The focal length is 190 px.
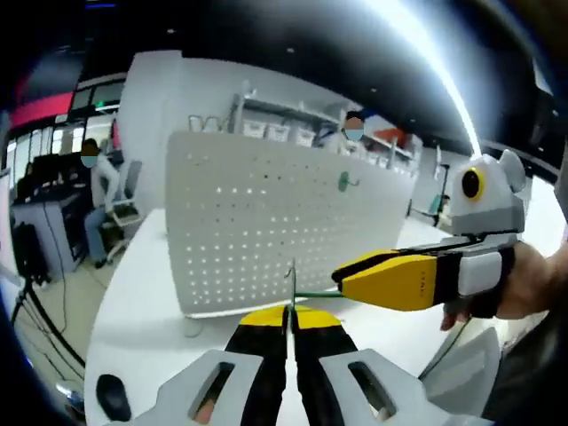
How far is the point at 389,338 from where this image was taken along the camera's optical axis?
1.114 ft

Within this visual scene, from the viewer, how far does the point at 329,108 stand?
2873 mm

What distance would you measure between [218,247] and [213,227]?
0.039 meters

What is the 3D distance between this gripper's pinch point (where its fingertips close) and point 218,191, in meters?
0.216

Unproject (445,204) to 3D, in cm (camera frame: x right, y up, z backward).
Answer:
(369.7, 29.2, -320.8)

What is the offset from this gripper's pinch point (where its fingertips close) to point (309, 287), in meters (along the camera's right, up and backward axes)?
(0.062, -0.135, -0.344)

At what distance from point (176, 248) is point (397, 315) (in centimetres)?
57.2

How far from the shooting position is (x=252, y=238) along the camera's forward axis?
1.127ft

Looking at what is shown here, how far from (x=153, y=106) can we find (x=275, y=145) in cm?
265.2

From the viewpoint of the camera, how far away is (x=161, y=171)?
2122mm

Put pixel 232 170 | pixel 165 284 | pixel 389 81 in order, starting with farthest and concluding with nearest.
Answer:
1. pixel 389 81
2. pixel 165 284
3. pixel 232 170

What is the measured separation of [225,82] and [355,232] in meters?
2.812

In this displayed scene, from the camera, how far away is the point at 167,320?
306 millimetres

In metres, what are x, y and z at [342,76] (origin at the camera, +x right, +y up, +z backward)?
(0.890, 2.248, -2.310)

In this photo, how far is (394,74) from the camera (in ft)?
6.023

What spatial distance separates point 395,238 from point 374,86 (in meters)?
3.056

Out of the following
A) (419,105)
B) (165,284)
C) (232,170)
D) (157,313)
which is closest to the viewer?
(232,170)

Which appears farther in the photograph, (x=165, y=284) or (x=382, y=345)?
(x=165, y=284)

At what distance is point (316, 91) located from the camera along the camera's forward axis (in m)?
2.763

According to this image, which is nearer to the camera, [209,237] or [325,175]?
[209,237]

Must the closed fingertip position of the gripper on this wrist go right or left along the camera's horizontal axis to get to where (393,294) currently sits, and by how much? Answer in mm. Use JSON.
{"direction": "right", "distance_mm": 55}

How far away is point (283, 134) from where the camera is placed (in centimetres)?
219.2

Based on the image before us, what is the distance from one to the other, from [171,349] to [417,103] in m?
4.086

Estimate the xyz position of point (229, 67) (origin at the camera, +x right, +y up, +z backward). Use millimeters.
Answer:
(-850, 2220, -2059)

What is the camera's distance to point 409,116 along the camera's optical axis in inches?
117.37

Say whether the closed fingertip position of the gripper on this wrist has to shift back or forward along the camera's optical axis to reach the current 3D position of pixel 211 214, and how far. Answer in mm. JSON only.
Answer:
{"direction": "forward", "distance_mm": 170}
